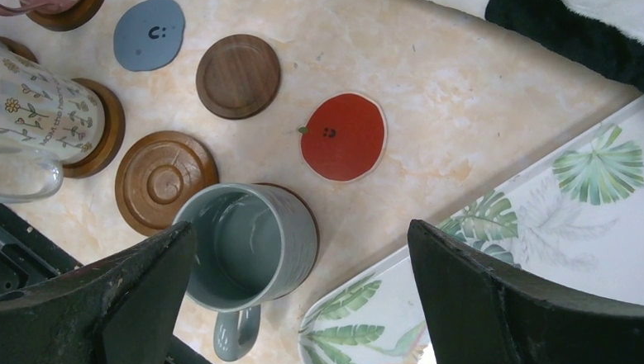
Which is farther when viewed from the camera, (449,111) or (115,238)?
(115,238)

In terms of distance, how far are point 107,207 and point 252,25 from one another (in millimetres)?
246

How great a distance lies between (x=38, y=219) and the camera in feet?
1.243

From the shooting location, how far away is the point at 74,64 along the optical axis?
1.289ft

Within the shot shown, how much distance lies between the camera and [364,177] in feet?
1.106

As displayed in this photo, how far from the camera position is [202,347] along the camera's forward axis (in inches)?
13.45

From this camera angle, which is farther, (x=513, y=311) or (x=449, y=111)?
(x=449, y=111)

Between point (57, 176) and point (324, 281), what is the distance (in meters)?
0.279

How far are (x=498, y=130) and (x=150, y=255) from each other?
313mm

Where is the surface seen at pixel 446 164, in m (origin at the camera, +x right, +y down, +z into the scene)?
(0.114, -0.016, 0.329)

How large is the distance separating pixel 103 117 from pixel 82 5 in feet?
0.460

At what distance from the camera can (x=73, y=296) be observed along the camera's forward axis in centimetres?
7.2

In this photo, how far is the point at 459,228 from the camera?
0.317 m

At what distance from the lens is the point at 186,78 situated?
37.2cm

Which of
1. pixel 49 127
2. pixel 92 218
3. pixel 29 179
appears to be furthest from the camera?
pixel 92 218

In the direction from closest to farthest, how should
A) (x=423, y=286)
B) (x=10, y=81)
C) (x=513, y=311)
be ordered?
1. (x=513, y=311)
2. (x=423, y=286)
3. (x=10, y=81)

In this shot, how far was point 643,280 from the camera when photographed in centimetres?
29.3

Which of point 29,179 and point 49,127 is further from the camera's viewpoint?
point 29,179

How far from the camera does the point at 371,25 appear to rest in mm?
351

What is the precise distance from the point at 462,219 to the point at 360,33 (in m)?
0.201

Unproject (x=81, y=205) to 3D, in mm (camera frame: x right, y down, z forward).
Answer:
(-259, 26, 374)

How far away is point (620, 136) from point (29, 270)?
590 millimetres

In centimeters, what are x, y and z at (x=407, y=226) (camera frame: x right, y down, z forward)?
(7.7, 4.1, 32.8)
